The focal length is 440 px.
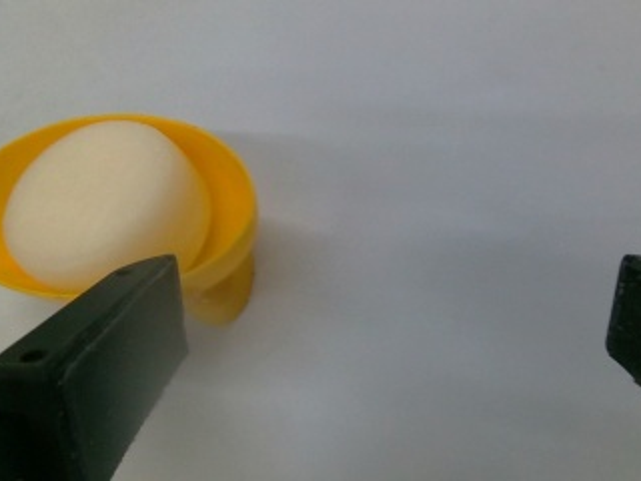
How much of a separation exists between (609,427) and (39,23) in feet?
1.388

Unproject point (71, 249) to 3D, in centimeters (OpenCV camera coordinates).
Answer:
(-7.9, 0.3, 14.4)

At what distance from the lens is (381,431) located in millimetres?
154

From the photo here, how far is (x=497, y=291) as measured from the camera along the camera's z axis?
16.5 centimetres

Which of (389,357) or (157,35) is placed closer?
(389,357)

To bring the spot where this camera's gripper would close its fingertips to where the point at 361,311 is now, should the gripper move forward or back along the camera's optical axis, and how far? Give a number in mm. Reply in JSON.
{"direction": "forward", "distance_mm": 64}

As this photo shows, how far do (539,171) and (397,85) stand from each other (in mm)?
86

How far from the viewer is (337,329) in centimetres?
17.4

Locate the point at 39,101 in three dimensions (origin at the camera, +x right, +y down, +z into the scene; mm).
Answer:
(-179, -89, 290)

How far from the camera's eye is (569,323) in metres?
0.153

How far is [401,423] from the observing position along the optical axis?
15.3 centimetres

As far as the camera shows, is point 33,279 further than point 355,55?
No

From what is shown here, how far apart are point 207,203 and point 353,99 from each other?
0.106 metres

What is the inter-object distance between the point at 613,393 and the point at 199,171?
6.63 inches

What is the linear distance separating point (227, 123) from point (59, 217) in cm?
11.4

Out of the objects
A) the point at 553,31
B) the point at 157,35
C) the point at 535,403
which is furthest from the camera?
the point at 157,35

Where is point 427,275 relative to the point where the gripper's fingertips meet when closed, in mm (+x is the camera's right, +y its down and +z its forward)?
(26, 8, 63)

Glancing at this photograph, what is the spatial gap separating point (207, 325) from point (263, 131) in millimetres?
105

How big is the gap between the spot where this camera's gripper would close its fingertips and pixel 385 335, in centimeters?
6.5

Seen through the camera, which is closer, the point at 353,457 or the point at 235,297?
the point at 353,457

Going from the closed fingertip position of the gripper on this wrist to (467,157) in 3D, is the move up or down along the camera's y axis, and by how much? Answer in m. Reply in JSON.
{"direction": "up", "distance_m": 0.045}

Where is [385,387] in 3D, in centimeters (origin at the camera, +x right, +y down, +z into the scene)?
(2.4, 5.5, 16.0)

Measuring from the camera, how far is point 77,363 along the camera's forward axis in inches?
2.48

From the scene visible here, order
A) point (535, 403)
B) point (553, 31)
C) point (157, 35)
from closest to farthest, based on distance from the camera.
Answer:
point (535, 403) < point (553, 31) < point (157, 35)

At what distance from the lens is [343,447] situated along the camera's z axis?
0.507 ft

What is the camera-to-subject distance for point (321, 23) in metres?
0.260

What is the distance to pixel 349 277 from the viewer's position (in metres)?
0.183
